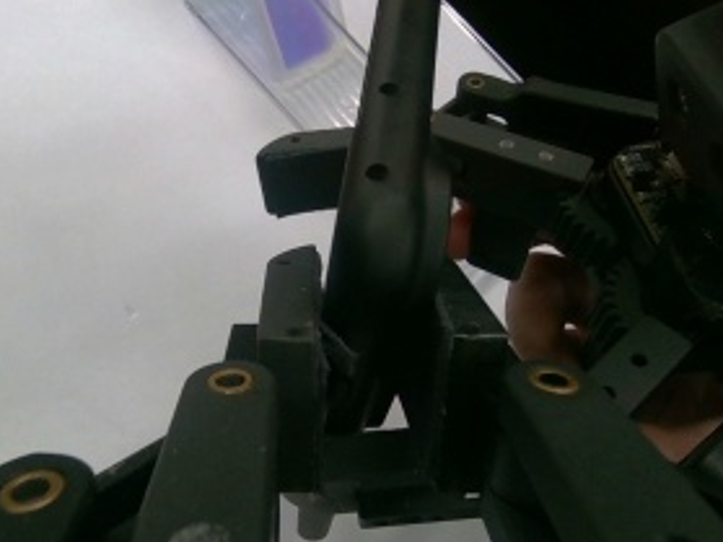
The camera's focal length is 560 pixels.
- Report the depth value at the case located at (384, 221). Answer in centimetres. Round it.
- roughly 8 centimetres
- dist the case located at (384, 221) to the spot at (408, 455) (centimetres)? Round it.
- roughly 4 centimetres
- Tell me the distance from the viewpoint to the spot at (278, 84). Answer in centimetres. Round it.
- roughly 36 centimetres
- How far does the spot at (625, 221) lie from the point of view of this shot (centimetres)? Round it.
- roughly 15 centimetres
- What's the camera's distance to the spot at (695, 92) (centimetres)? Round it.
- roughly 13 centimetres
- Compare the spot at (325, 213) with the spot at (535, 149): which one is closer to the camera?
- the spot at (535, 149)
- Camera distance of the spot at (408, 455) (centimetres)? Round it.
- roughly 9 centimetres
